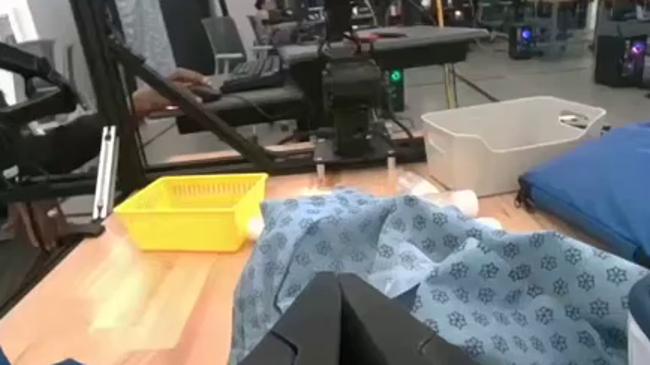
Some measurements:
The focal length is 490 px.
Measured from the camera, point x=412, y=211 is 30.7cm away.
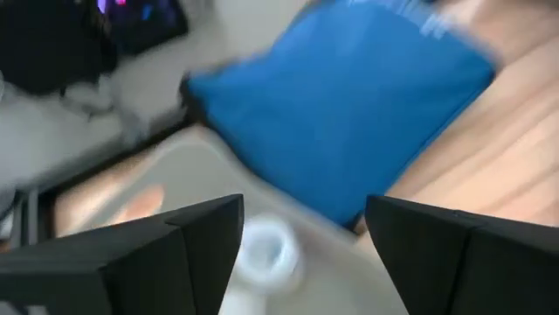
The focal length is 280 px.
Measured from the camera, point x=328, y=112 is 19.6cm away.
